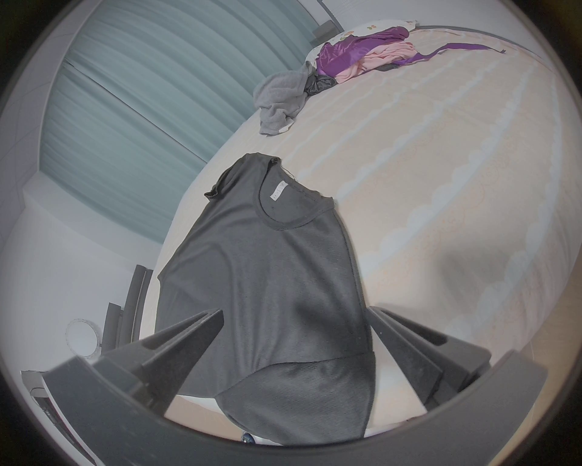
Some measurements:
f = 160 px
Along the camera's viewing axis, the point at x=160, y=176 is 1336 mm out.
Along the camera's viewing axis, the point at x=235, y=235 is 253 mm out.
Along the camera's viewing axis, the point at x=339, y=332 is 96 mm out.
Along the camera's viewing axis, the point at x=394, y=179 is 127 mm out.
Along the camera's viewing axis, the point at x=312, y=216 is 167 mm out.
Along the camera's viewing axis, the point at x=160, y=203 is 1573 mm out.
